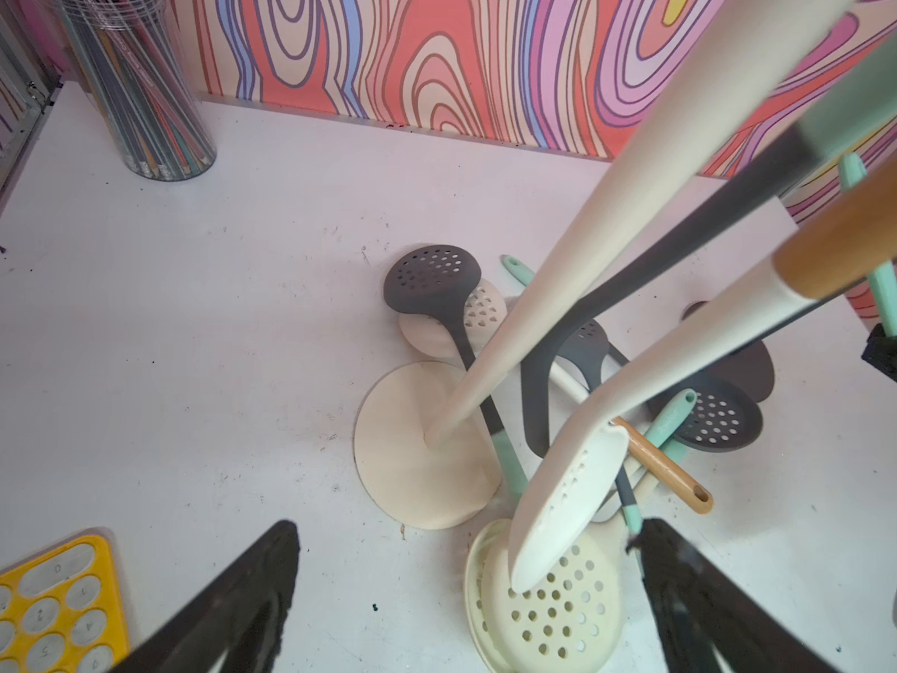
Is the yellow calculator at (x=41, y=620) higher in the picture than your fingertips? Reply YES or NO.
NO
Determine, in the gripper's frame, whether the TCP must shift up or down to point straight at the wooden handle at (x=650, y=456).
down
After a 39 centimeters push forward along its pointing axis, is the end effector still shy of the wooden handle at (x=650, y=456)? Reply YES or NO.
NO
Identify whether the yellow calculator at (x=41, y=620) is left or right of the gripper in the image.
left
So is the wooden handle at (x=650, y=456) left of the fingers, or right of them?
right
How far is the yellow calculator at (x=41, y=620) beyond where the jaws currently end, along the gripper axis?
2.5 inches
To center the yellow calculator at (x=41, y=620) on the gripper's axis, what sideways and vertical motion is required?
9.8 inches left, 6.0 inches down
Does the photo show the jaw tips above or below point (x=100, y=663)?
above
